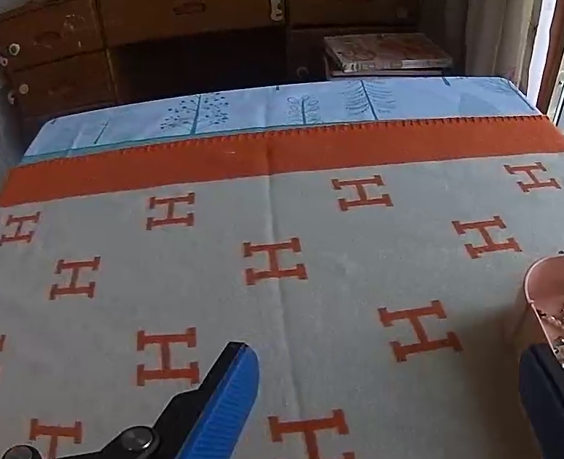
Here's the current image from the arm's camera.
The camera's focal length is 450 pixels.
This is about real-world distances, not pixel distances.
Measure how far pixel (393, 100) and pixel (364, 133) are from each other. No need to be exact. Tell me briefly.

The distance is about 9 cm.

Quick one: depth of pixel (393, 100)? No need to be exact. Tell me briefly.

It's about 52 cm away.

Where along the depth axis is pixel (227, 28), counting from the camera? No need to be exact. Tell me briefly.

Close to 107 cm.

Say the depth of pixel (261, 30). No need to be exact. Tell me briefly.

110 cm or so.

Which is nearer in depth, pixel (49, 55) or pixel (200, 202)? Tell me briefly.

I'd say pixel (200, 202).

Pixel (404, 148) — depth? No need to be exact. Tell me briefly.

Depth: 44 cm.

